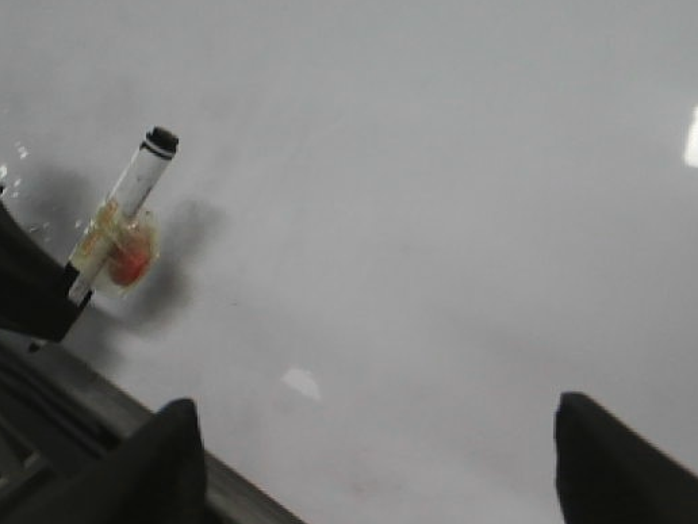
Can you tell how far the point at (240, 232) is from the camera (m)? roughly 0.344 meters
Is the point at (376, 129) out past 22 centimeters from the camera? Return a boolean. true
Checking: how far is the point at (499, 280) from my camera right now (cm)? roughly 27.4 centimeters
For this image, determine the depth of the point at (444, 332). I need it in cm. roughly 28.1 centimeters
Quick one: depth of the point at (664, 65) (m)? roughly 0.263 meters
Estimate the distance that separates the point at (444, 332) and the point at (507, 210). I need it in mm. roughly 59 millimeters
